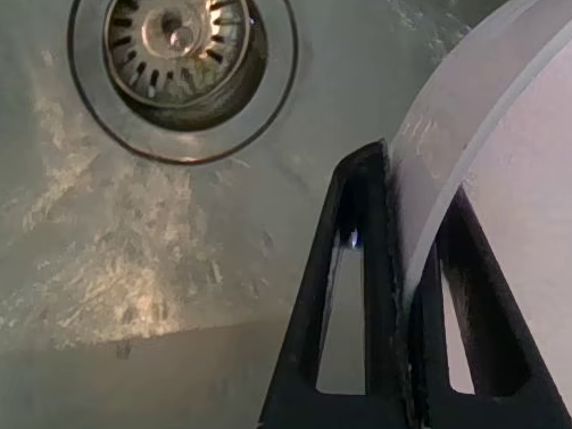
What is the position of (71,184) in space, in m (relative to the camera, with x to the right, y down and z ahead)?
(-0.102, -0.014, 0.357)

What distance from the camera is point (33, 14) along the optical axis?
1.105 feet

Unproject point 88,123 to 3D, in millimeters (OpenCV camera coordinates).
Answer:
(-93, -43, 355)

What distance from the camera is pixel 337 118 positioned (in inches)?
15.87

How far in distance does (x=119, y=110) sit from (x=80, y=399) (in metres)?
0.14

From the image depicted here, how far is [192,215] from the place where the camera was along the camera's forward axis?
1.255ft

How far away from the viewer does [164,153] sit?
0.37 m

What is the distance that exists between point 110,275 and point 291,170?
10.8 centimetres

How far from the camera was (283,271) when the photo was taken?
408 mm

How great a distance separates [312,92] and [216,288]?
11.5 cm

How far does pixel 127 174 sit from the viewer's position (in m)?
0.37

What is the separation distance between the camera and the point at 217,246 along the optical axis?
391 millimetres

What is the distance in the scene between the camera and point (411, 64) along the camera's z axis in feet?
1.36

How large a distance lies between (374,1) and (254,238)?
0.14 meters

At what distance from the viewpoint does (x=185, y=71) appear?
1.205 feet

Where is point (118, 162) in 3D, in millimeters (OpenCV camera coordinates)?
(-81, -25, 363)
